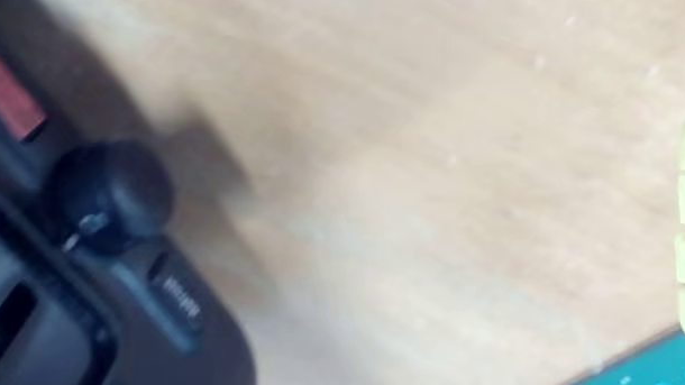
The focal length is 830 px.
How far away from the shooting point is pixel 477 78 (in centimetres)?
27.4

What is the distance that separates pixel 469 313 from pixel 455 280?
0.017 metres

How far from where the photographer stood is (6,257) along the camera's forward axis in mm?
233

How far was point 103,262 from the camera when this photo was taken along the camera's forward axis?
260 millimetres

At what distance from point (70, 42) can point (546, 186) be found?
17.5 centimetres

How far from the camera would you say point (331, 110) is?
0.962 ft

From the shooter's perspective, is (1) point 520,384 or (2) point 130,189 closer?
(2) point 130,189

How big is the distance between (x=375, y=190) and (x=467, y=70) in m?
0.057

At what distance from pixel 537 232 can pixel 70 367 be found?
0.543 ft

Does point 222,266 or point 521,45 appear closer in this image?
point 521,45

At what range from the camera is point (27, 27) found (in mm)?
300

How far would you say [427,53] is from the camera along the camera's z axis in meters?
0.273

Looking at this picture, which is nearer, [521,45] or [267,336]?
[521,45]

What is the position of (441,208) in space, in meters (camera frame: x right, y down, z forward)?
(0.035, 0.006, 0.307)

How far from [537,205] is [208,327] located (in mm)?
121

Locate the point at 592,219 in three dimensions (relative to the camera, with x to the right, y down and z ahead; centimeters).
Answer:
(8.2, 0.9, 29.5)

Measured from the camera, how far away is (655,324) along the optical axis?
1.034 feet

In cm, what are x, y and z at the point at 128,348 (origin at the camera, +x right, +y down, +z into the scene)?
(-6.8, 5.0, 25.8)

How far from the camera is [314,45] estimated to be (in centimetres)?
28.0

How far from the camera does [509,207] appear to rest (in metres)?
0.300

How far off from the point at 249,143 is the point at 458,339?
11.7 centimetres
